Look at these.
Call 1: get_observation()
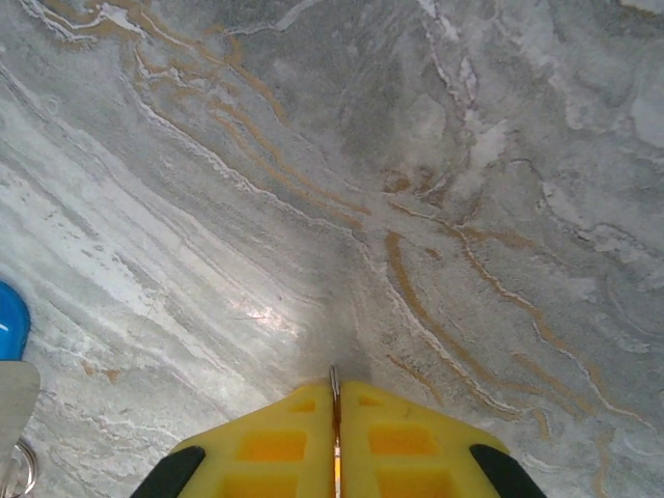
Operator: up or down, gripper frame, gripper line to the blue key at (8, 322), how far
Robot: up 0.6 cm
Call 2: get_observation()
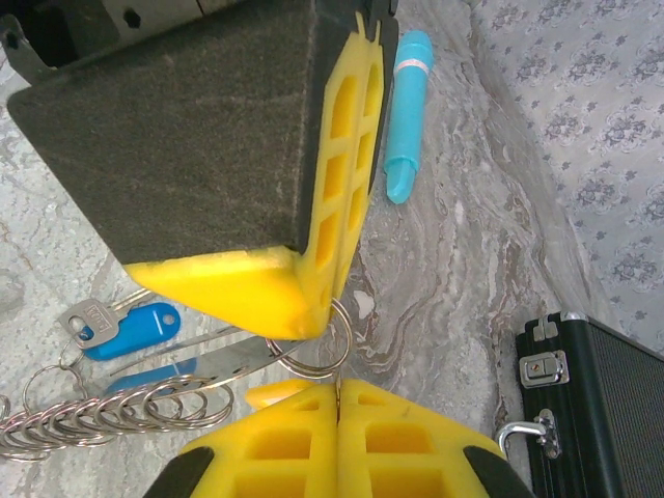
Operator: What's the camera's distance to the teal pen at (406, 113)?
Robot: 39.2 cm
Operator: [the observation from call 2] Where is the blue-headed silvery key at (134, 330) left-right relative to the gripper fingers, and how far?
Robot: left 10.2 cm
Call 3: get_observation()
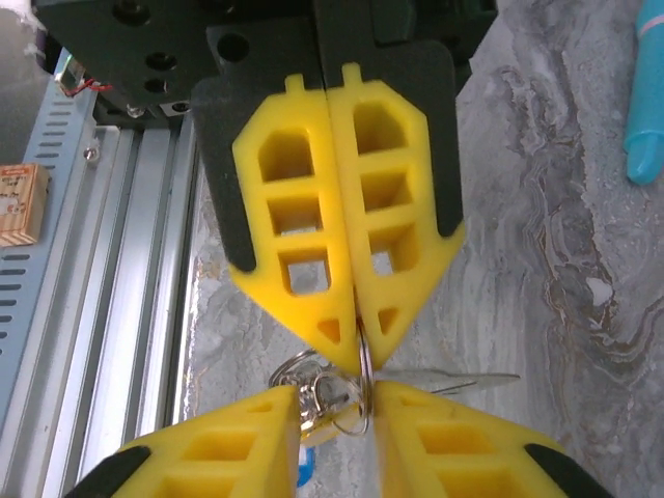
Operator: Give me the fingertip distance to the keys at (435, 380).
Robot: 18.5 cm
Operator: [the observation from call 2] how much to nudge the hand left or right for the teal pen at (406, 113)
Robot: right 7.1 cm
